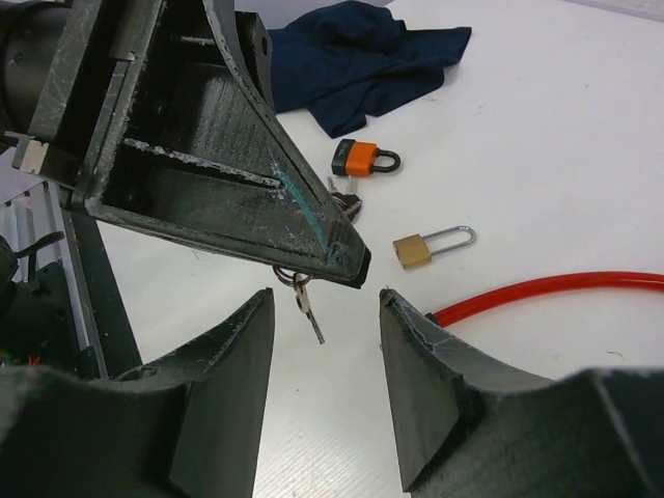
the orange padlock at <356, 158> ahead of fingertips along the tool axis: 11 in
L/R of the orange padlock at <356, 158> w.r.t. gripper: Right
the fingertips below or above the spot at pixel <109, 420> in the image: Above
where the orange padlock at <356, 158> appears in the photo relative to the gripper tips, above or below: Above
